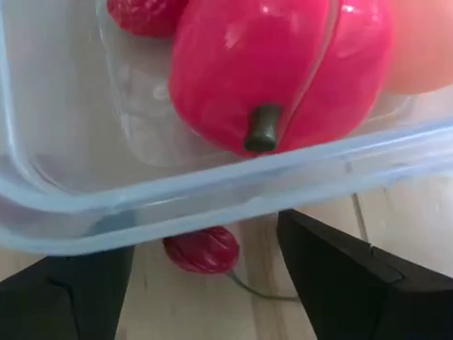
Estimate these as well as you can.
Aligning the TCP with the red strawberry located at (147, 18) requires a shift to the left.
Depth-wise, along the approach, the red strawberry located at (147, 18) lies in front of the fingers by 0.8 in.
